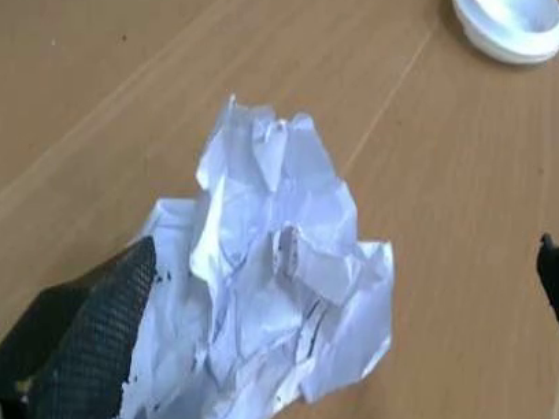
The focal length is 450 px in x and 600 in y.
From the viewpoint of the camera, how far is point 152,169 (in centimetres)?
26.9

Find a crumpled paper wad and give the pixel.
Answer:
(276, 271)

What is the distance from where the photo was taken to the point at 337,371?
203 millimetres

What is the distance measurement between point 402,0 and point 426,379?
0.825 feet

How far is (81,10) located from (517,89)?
32.7cm

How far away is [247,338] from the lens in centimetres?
18.7

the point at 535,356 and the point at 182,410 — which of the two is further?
the point at 535,356

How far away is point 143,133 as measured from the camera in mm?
281

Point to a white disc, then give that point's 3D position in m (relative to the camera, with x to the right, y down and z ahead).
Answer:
[510, 14], at (0.188, -0.119, 0.361)

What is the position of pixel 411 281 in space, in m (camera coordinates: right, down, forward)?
(0.076, 0.031, 0.250)

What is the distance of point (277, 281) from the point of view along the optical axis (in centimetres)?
18.2

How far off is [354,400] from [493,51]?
0.24 meters

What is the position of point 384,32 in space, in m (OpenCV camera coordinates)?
(0.083, -0.104, 0.355)

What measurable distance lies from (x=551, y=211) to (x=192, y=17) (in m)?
0.27

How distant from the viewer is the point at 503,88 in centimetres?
33.9

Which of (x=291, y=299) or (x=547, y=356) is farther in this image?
(x=547, y=356)

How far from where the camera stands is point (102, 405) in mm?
89

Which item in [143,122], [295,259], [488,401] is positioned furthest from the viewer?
[143,122]

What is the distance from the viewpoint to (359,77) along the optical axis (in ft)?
1.07
